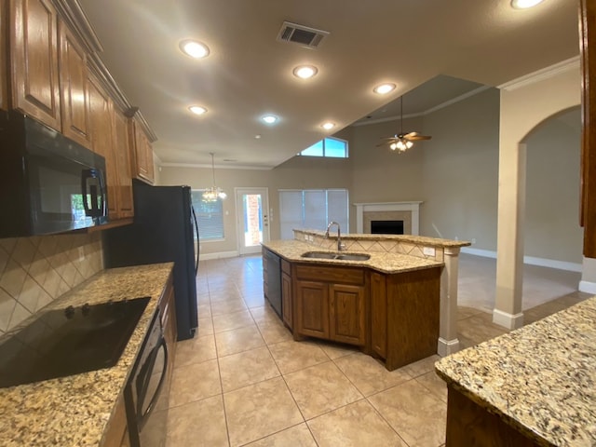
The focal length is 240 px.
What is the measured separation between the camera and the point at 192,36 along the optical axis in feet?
5.24

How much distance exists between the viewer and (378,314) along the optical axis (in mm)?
2074

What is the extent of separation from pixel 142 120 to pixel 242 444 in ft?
9.87

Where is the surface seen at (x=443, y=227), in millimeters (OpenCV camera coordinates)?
(4176, 120, 6992)

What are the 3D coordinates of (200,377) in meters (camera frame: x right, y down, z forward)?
(-0.83, 1.31, 2.07)

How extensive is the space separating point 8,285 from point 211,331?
1953mm

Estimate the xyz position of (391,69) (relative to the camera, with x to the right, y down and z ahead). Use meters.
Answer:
(0.78, -1.29, 2.04)

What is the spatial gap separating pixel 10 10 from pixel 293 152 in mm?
4487

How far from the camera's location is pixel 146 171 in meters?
2.82

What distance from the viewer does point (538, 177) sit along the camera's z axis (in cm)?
506

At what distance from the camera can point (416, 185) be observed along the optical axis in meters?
7.55

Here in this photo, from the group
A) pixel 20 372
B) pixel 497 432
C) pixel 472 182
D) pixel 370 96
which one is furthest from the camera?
pixel 472 182

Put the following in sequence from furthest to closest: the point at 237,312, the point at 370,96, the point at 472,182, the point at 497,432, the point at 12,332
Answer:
1. the point at 472,182
2. the point at 237,312
3. the point at 370,96
4. the point at 12,332
5. the point at 497,432

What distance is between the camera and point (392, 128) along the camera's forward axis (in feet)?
25.2

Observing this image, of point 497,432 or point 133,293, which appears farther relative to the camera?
point 133,293

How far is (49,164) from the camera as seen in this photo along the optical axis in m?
0.83

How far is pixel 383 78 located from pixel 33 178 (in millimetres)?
2436

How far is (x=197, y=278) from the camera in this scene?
488cm

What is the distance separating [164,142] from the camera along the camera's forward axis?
4.11m

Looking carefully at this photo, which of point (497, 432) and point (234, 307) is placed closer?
point (497, 432)

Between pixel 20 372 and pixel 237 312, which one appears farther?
pixel 237 312

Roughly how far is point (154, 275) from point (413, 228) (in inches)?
283

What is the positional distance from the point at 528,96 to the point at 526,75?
194 mm
